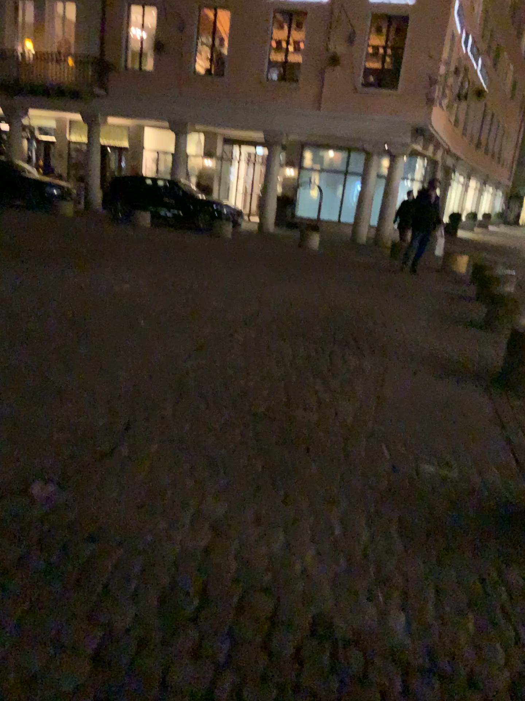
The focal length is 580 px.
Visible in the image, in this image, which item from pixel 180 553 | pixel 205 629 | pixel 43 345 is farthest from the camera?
pixel 43 345

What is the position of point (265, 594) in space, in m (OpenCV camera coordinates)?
(0.01, 0.74, 1.71)

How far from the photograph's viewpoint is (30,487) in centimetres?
208

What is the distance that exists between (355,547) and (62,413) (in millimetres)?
1499

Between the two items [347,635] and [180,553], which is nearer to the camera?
[347,635]

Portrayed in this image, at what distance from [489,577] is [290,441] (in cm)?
111

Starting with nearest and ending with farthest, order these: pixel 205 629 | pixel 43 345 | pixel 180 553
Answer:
pixel 205 629 < pixel 180 553 < pixel 43 345

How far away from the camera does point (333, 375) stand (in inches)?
156

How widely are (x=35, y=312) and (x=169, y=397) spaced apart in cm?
176

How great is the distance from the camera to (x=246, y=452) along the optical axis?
2.62m

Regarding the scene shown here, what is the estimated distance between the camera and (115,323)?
4.34 m

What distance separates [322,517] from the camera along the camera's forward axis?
216 cm

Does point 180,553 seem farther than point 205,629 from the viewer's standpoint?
Yes

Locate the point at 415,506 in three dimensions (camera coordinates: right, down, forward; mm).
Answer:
(618, 655, 2326)

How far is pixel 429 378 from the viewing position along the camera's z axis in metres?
4.19

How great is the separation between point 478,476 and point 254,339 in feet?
7.25

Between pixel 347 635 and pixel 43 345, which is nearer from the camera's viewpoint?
pixel 347 635

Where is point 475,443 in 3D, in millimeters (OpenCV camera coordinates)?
(1147, 539, 3107)

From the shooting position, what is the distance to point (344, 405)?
3396 mm

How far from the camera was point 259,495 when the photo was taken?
88.7 inches

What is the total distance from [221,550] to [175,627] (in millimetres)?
372

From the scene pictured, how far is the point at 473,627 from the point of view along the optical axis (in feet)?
5.53

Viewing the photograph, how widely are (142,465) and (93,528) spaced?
469 mm
